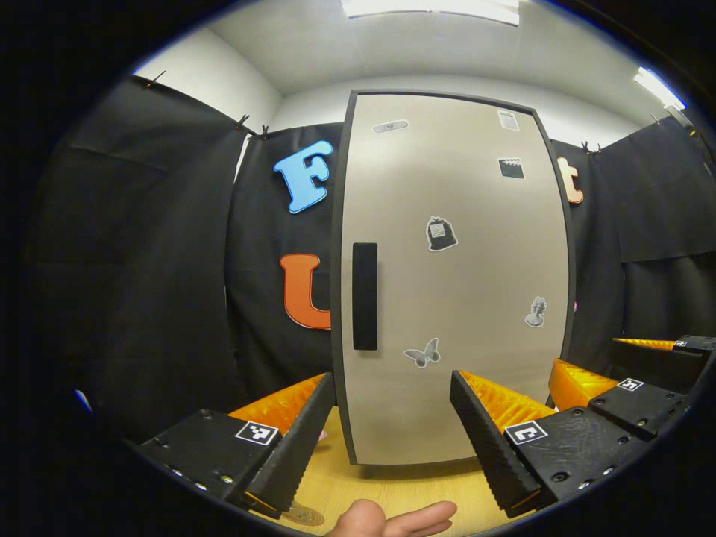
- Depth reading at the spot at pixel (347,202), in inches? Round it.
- 12 inches
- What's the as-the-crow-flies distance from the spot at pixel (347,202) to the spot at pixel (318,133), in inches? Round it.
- 31 inches
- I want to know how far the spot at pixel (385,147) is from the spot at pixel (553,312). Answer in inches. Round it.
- 14 inches
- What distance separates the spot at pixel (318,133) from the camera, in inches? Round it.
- 34 inches
